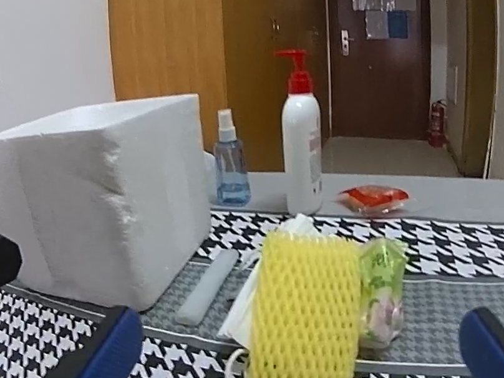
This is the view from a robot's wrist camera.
the green wrapped packet at <382, 293> tip-to-tip length (mm) ... 79
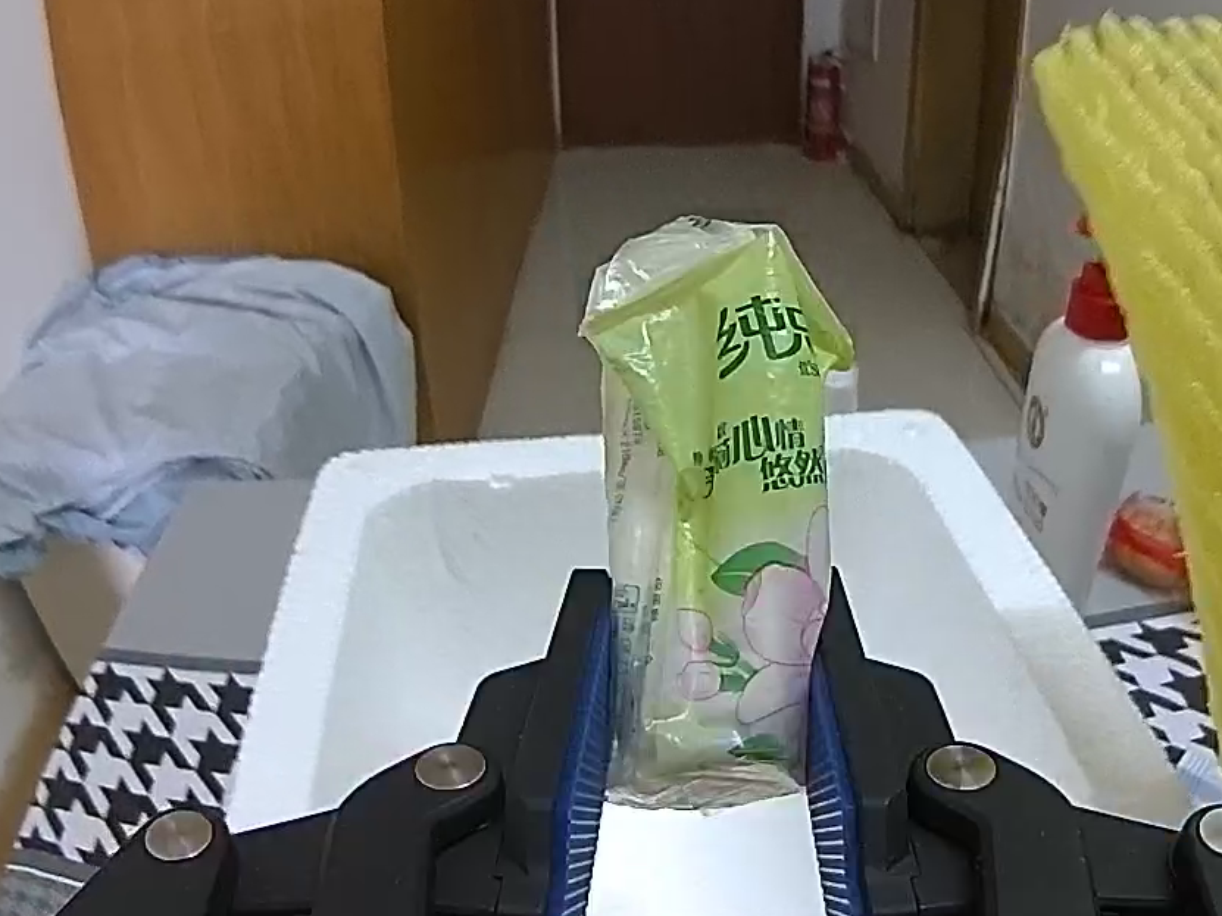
the green tissue pack at <718, 497> tip-to-tip length (mm) ... 75
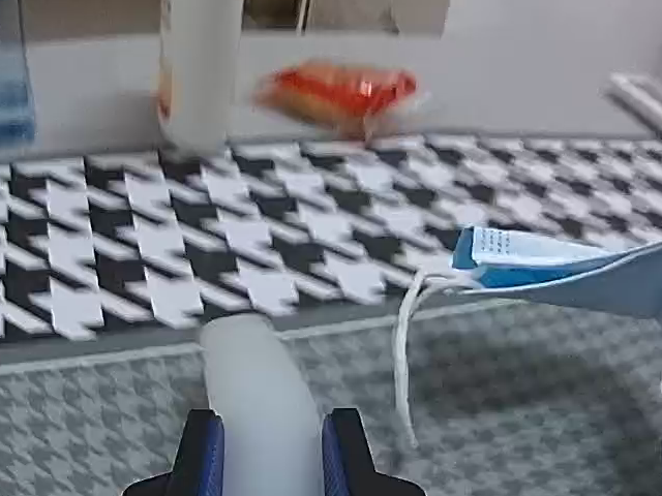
the red snack packet at <339, 89> tip-to-tip length (mm) ... 79
